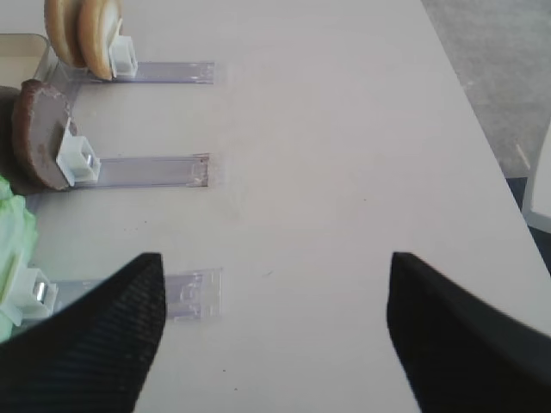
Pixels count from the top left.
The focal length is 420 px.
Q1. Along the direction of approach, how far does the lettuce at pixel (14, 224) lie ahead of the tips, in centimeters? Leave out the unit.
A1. 12.7

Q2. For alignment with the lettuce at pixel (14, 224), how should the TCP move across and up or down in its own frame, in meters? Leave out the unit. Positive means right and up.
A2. -0.157, -0.043

